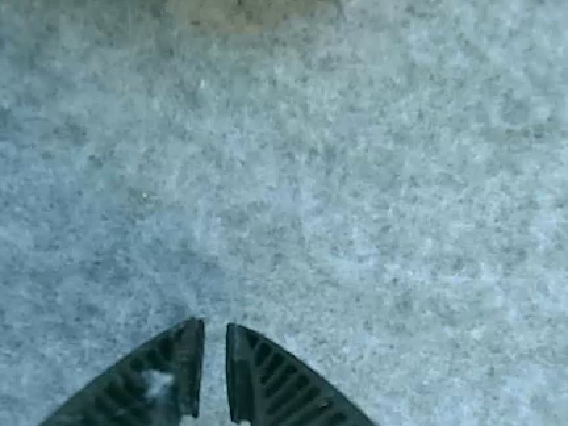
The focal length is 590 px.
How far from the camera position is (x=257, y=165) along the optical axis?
0.451ft

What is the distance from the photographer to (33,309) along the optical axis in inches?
4.96

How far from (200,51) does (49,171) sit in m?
0.04

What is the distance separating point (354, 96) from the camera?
14.3 cm

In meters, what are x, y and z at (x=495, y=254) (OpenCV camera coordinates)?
(0.050, 0.010, 0.144)

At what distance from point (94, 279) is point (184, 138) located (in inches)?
1.48

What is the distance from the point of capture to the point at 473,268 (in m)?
0.14

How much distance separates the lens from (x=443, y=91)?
147mm

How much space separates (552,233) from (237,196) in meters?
0.08

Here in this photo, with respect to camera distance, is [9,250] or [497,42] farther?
[497,42]

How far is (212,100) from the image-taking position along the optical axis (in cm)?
13.8

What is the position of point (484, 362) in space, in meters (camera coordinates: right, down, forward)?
(0.047, 0.035, 0.141)

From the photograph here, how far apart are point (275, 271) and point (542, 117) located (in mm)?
77

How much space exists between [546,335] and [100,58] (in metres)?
0.12

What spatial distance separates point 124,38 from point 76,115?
21mm

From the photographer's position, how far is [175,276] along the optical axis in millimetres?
132

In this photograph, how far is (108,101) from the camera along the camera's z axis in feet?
0.44

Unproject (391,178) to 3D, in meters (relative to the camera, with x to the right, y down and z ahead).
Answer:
(0.025, -0.008, 0.142)

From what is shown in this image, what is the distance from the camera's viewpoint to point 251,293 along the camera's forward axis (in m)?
0.13
